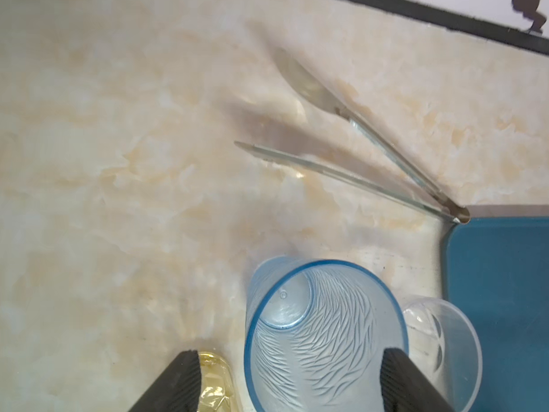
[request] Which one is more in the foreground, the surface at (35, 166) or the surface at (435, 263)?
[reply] the surface at (35, 166)
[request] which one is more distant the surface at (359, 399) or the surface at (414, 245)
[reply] the surface at (414, 245)
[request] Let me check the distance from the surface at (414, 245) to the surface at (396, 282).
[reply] 4.0 centimetres
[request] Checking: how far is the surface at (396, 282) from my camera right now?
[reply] 29.3 centimetres
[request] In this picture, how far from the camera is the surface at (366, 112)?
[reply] 30.4 centimetres
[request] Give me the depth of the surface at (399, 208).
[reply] 30.0 centimetres
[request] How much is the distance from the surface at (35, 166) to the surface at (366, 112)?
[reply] 30.2 centimetres
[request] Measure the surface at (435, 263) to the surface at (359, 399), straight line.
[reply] 19.4 centimetres
